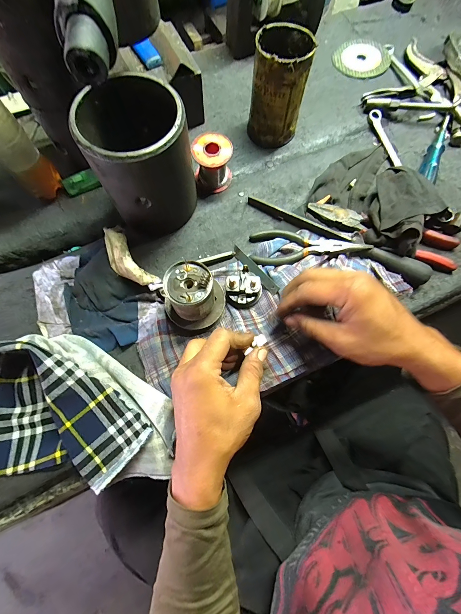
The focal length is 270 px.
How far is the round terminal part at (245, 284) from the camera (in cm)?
33.3
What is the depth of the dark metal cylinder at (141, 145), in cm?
32.0
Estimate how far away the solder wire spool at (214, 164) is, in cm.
37.3
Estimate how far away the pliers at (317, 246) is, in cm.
35.2
